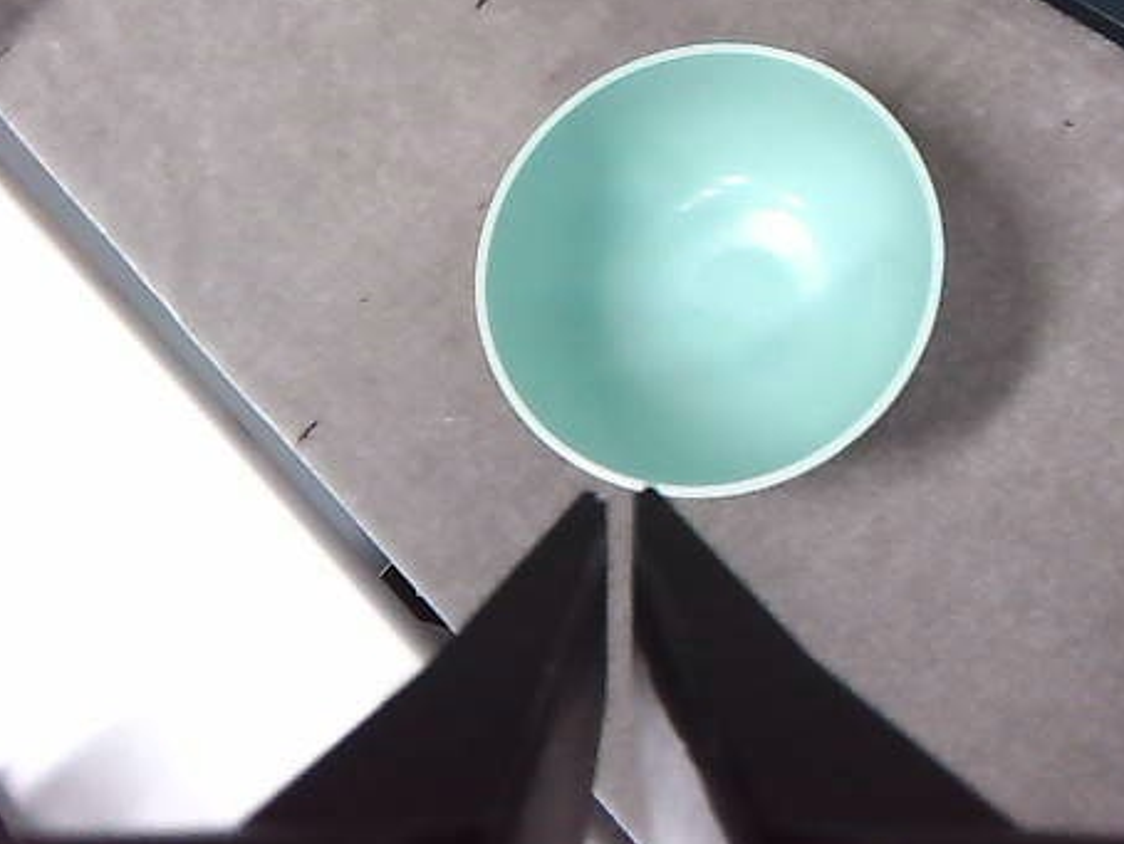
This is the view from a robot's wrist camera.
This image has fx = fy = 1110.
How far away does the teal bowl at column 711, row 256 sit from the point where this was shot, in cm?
33.6 centimeters
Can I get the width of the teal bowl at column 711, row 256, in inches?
4.7 inches
